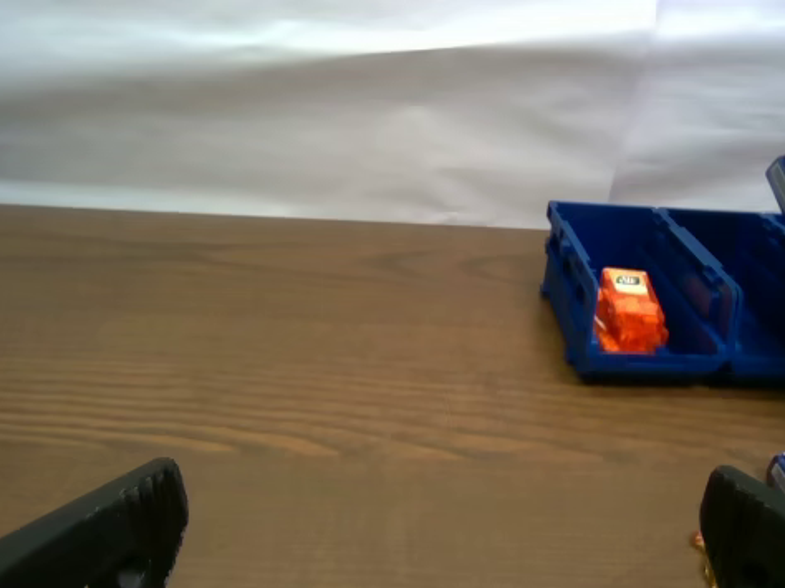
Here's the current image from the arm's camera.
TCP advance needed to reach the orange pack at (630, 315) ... 0.286 m
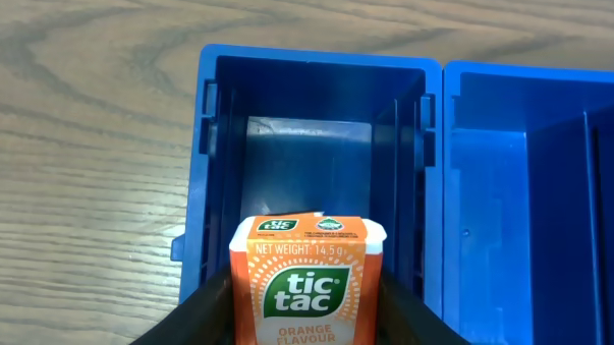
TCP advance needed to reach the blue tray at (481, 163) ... 0.121 m
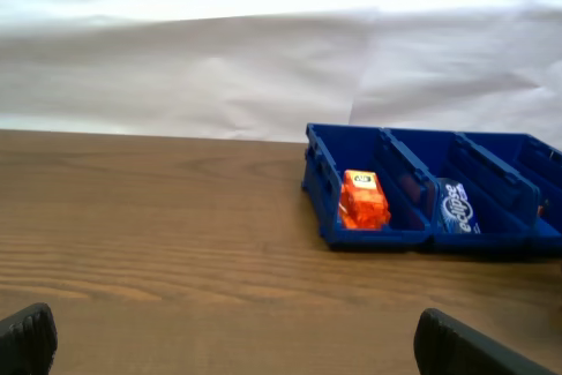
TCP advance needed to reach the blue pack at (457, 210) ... 0.295 m
